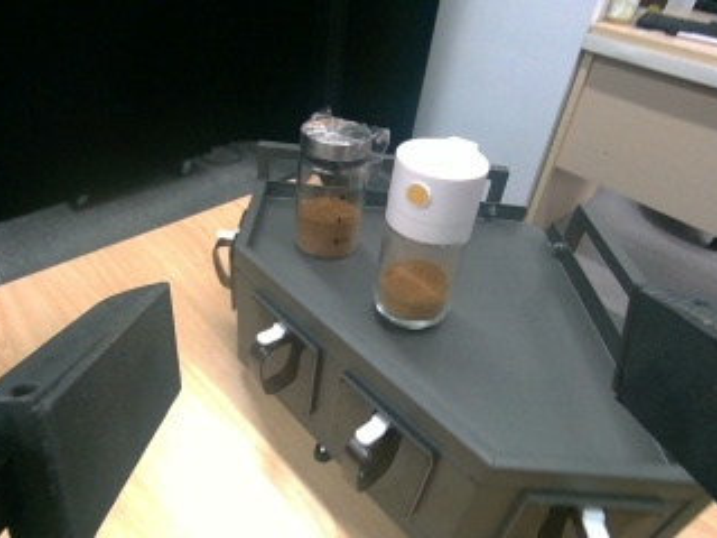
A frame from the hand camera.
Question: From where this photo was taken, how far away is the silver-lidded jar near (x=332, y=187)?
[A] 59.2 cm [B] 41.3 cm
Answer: B

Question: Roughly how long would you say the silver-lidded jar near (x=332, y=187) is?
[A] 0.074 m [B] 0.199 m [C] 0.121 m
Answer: C

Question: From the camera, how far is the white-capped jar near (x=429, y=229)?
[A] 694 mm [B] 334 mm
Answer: B

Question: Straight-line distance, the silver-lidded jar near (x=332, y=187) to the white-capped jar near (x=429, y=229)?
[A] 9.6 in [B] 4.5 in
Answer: B

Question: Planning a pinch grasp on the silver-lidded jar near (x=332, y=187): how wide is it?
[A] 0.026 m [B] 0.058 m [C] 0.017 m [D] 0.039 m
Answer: B

